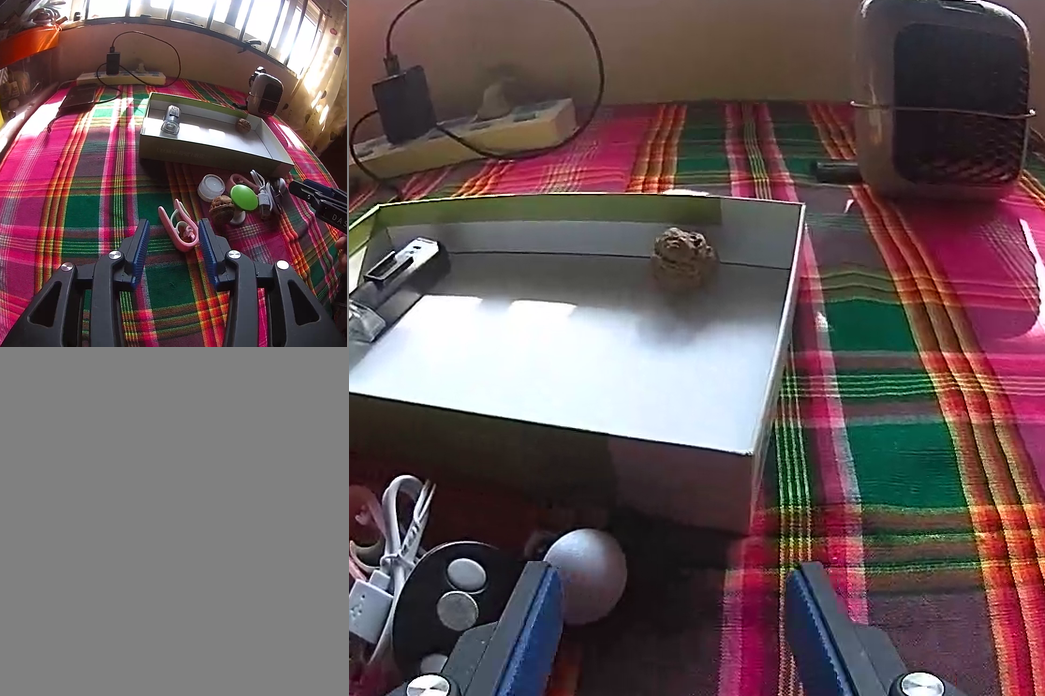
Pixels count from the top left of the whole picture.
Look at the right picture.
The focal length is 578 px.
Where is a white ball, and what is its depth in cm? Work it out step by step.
Position in the image: (589, 569)
Edge pixels: (573, 530), (603, 618)
Apparent size = √((603 − 573)² + (618 − 530)²) = 93 px
Actual size ≈ 2.4 cm
Distance from the camera = focal length × actual size ÷ apparent size = 578 × 2.4 ÷ 93 = 14.9 cm
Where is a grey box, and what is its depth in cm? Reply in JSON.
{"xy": [524, 386], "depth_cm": 21.9}
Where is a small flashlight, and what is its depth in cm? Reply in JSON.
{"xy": [389, 287], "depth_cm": 25.2}
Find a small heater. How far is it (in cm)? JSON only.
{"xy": [945, 95], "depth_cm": 25.6}
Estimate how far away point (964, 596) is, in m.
0.144
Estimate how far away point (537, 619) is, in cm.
9.9
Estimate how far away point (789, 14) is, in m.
0.427
